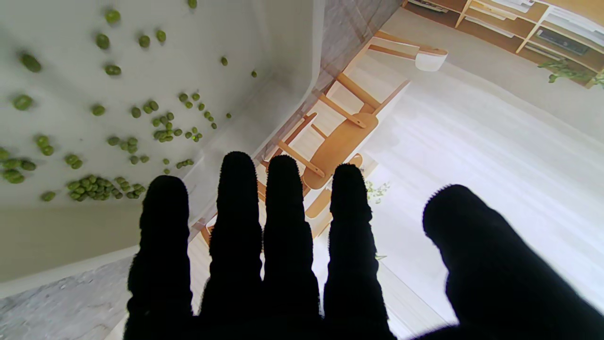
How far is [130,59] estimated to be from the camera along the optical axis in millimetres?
133

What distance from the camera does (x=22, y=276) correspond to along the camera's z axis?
0.396 feet

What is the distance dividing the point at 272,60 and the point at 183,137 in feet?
0.364

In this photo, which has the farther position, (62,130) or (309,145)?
(309,145)

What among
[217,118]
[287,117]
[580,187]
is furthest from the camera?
[580,187]

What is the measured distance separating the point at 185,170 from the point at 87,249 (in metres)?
0.115

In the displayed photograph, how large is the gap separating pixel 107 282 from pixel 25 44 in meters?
0.328

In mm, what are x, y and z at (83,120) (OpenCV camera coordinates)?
(-113, -28, 136)

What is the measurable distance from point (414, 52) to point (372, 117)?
0.154m

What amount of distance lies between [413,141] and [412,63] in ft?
0.524

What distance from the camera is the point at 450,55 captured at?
46.7 cm

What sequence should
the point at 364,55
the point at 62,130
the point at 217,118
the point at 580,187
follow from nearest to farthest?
the point at 62,130 → the point at 217,118 → the point at 580,187 → the point at 364,55

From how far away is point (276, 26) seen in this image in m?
0.205

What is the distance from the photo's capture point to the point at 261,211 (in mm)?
510

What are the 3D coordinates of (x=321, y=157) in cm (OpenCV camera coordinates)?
(4.8, -2.7, 49.0)

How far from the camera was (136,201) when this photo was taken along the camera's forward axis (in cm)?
23.3

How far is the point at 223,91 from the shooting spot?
0.224m

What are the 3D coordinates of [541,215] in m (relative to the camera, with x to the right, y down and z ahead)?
(0.360, 0.063, 0.371)

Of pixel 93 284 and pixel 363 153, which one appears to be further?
pixel 363 153

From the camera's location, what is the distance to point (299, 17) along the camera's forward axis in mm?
185

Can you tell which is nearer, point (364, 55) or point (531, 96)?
point (531, 96)

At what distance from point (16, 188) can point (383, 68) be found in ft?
1.741

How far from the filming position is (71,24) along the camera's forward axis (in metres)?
0.103
